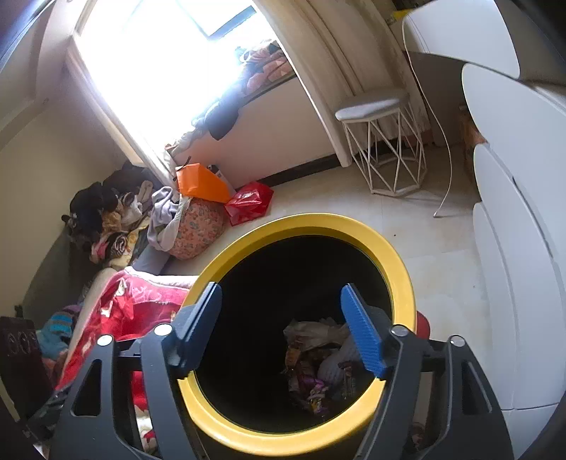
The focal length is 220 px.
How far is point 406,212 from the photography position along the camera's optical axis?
794 millimetres

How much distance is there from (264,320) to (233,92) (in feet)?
4.136

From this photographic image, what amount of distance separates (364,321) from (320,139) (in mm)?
1299

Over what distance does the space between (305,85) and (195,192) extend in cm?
98.1

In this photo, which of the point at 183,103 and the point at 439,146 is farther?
the point at 183,103

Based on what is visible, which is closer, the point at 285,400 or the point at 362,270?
the point at 362,270

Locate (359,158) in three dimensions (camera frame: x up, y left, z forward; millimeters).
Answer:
(394, -414, 1061)

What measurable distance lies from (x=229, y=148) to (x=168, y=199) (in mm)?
569

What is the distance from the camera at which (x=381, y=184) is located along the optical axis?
95.4cm

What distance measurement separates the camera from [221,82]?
3.603 ft

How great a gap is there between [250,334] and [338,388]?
0.157m

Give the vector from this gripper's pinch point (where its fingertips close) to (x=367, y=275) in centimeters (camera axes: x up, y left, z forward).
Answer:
(-0.9, -8.9, 8.5)

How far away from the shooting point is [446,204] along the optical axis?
68.9 cm

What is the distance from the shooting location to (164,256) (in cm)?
159.3

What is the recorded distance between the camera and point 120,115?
1224mm

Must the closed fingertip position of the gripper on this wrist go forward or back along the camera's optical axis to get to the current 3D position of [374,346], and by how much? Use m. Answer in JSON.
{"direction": "back", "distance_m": 0.060}

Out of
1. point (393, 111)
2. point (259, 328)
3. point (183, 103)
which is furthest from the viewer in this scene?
point (183, 103)

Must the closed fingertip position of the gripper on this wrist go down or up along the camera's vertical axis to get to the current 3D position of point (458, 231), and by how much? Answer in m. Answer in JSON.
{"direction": "up", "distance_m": 0.040}

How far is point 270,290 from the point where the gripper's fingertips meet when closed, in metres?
0.188

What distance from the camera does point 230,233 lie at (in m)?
1.481

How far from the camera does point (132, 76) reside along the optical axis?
1.285 m

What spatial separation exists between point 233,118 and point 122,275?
3.538 ft

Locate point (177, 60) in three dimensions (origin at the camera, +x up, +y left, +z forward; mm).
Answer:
(1473, 897, 1254)

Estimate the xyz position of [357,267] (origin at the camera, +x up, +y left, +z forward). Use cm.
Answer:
(-3.9, -8.3, 22.9)

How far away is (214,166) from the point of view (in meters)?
1.570

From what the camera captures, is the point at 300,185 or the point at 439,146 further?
the point at 300,185

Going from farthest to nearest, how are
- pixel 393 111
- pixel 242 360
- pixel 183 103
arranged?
pixel 183 103
pixel 393 111
pixel 242 360
